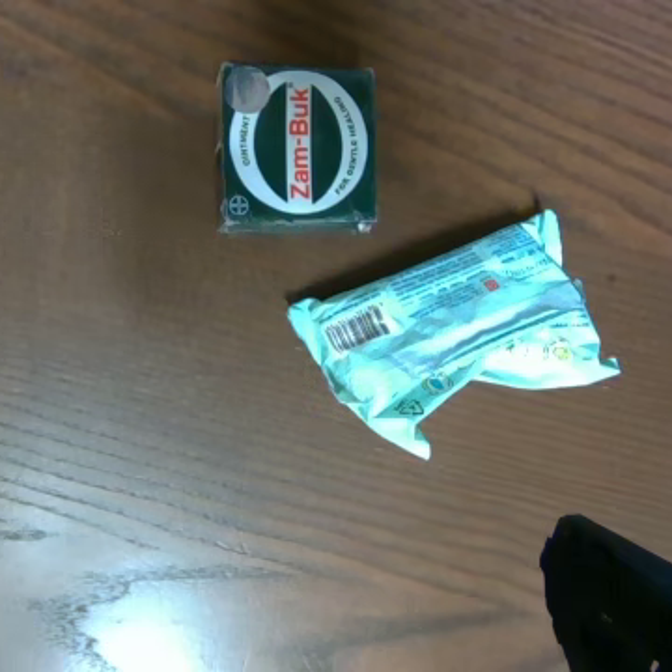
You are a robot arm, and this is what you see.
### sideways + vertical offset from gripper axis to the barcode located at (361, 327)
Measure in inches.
1.8 inches right / 1.2 inches down

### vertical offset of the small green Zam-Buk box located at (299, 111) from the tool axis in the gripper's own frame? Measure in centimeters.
4.7 centimeters up

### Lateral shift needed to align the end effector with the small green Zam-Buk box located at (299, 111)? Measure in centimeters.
2.0 centimeters right

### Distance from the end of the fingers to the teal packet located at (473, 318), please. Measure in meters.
0.175 meters

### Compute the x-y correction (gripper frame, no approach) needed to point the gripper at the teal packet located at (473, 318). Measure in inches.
3.5 inches right / 1.0 inches down

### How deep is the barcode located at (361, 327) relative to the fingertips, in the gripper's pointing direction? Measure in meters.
0.150 meters

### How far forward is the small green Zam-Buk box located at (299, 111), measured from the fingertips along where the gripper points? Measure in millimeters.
182 millimeters

